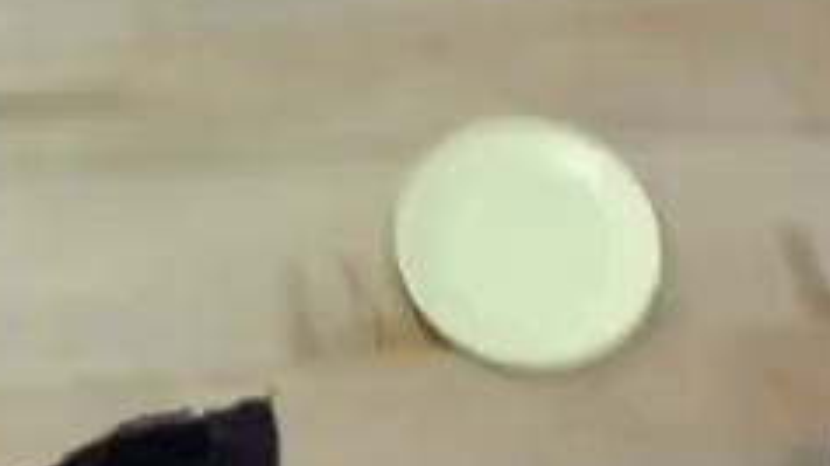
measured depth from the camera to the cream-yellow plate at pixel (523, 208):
556 millimetres.
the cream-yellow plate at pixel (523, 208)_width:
114 millimetres.
